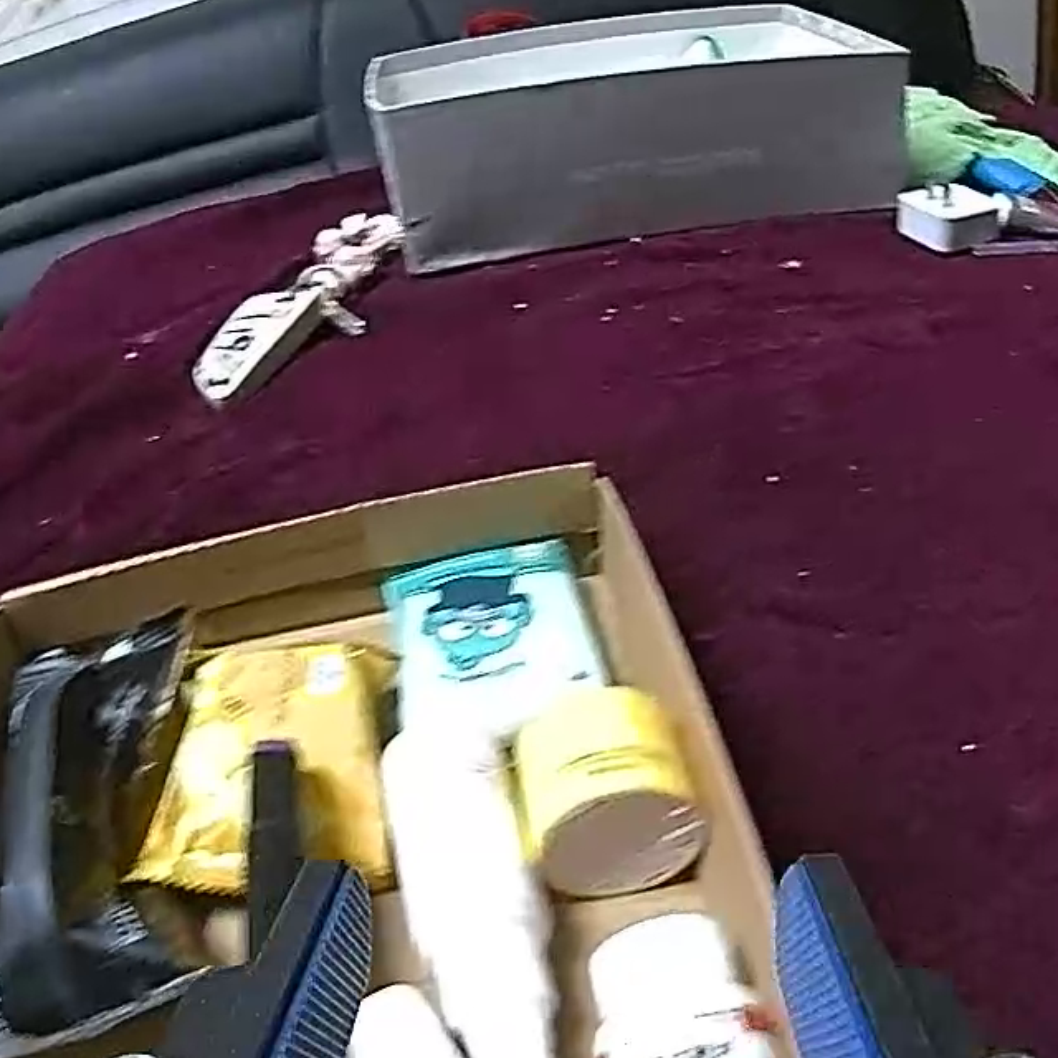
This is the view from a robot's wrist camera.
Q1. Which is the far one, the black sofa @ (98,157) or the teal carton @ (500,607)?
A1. black sofa

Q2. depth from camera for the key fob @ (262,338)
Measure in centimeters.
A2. 44.9

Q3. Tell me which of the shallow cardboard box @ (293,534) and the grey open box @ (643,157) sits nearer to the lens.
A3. shallow cardboard box

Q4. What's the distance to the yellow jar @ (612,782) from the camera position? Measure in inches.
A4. 8.3

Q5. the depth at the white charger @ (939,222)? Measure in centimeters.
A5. 47.1

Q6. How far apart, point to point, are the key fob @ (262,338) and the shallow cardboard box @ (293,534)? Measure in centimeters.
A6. 19.7

